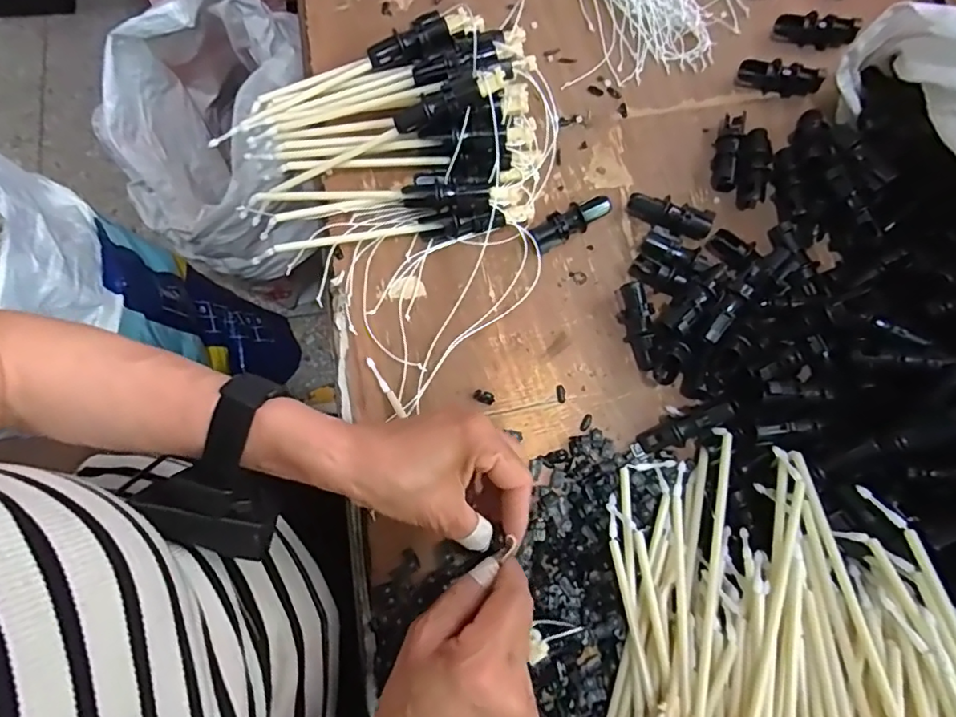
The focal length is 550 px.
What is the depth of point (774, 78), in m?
0.463
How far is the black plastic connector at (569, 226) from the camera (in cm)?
43.7
